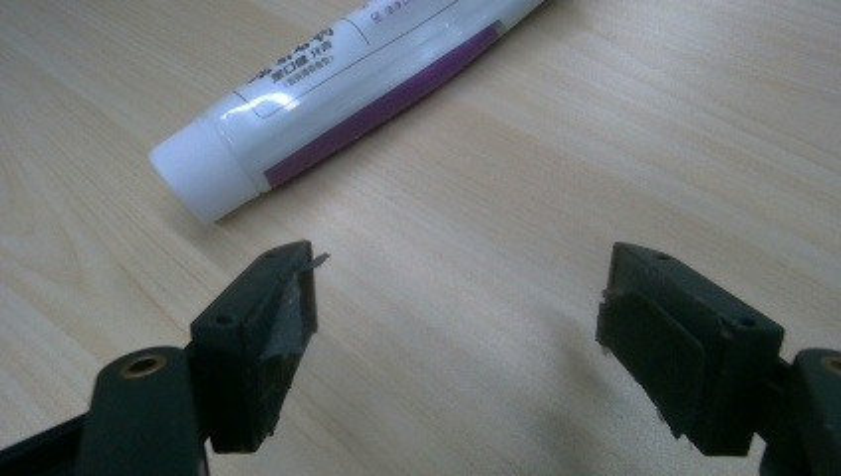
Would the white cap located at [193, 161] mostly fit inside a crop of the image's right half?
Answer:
no
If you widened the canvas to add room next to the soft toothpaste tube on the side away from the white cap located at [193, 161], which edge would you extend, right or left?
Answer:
right
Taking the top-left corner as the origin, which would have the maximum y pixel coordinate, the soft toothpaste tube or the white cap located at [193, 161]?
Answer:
the white cap
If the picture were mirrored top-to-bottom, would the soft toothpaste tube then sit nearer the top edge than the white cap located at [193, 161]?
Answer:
no
